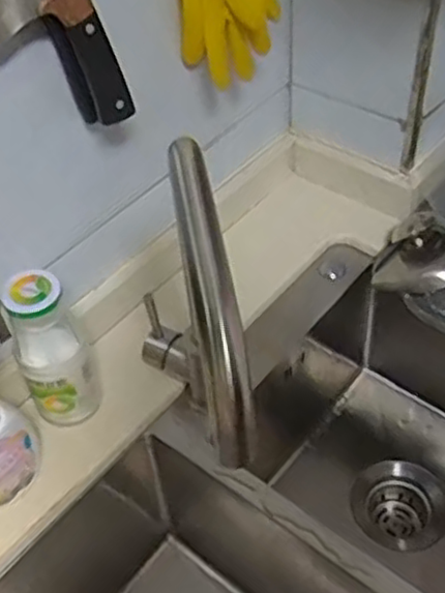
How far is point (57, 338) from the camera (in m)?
0.61
